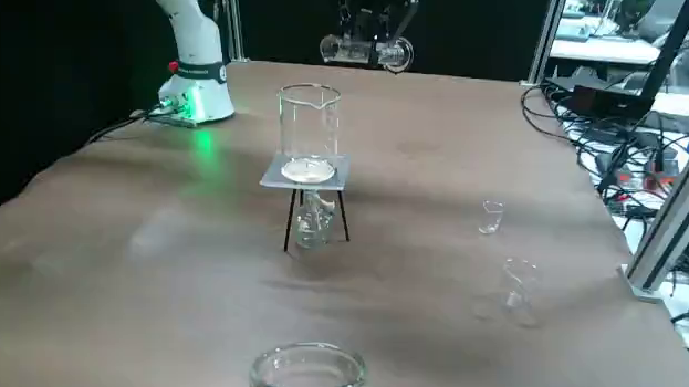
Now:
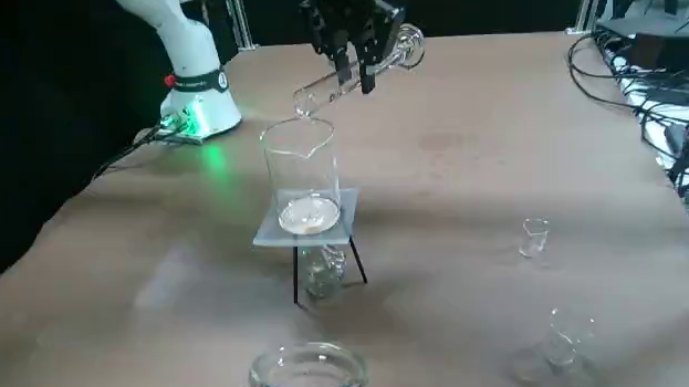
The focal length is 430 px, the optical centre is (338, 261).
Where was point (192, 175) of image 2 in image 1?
[185, 152]
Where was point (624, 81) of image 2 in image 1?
[565, 123]
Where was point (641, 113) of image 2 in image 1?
[578, 146]
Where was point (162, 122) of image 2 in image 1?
[160, 102]
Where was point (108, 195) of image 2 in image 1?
[104, 157]
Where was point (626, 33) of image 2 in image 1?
[567, 87]
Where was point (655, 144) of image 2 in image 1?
[587, 167]
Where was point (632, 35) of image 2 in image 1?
[571, 89]
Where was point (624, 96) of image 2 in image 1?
[564, 133]
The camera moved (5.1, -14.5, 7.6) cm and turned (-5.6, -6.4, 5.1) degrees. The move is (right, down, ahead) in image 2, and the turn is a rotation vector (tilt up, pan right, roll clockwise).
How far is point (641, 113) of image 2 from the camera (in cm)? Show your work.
Same point in image 1: (578, 146)
Lens distortion: small
Corrected for the turn = (578, 146) rotated by (5.6, 6.4, -5.1) degrees = (641, 63)
Disparity in y = 63 - 113 = -50 px
Pixels from centre = 63 - 261 = -198 px
Depth = (focal length · move down - pixels from centre · move ahead) / disparity = (430 · (-14.5) - (-198) · 7.6) / (-50) = (-6235 - (-1504.8)) / (-50) = -4730.2 / (-50) = 94.6 cm
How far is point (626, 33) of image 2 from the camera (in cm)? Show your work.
Same point in image 1: (567, 87)
Lens distortion: small
Corrected for the turn = (567, 87) rotated by (5.6, 6.4, -5.1) degrees = (626, -4)
Disparity in y = -4 - 33 = -37 px
Pixels from centre = -4 - 261 = -265 px
Depth = (focal length · move down - pixels from centre · move ahead) / disparity = (430 · (-14.5) - (-265) · 7.6) / (-37) = (-6235 - (-2014)) / (-37) = -4221 / (-37) = 114.1 cm
